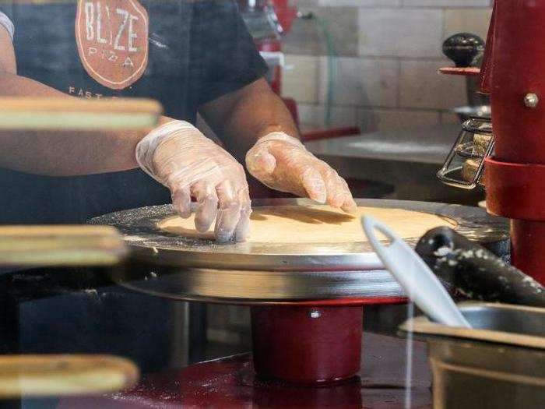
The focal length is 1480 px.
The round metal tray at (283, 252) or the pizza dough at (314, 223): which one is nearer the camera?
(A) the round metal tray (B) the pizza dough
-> (A) the round metal tray
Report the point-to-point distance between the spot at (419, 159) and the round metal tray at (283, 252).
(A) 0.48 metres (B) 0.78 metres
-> (B) 0.78 metres
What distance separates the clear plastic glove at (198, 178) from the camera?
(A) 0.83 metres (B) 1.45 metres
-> (B) 1.45 metres
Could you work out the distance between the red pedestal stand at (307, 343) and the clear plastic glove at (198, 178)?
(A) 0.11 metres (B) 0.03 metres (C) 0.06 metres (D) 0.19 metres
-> (D) 0.19 metres
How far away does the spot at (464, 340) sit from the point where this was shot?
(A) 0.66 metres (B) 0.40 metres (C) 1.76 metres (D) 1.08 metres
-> (D) 1.08 metres
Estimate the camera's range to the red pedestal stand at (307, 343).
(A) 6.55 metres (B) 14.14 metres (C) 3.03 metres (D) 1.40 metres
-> (D) 1.40 metres
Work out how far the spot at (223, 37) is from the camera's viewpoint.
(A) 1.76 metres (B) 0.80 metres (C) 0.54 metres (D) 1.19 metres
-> (A) 1.76 metres
